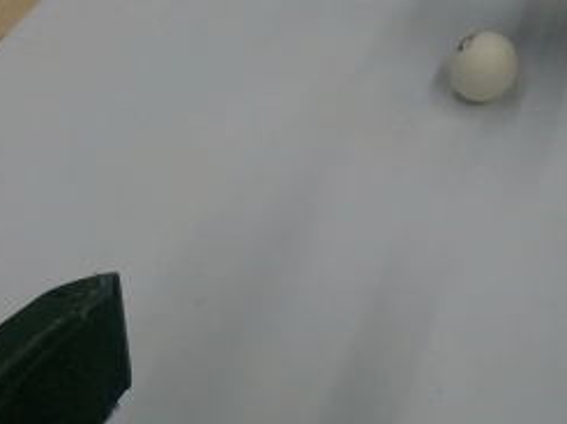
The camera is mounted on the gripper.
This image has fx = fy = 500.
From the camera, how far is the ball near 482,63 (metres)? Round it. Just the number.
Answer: 0.29
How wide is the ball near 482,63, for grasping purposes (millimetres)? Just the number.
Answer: 40
